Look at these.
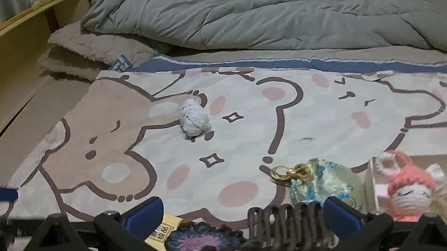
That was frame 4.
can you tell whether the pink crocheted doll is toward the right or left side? Right.
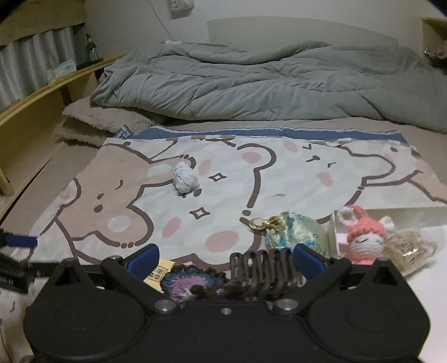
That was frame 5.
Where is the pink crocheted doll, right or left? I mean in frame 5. Right.
